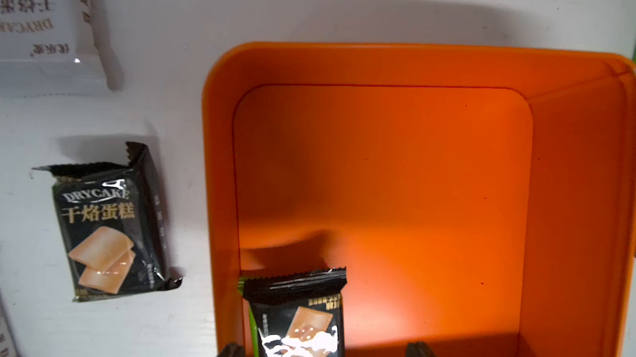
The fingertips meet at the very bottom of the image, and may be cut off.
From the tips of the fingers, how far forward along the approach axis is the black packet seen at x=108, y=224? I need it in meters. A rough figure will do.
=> about 0.05m
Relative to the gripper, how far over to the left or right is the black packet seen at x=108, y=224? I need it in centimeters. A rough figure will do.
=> left by 11cm
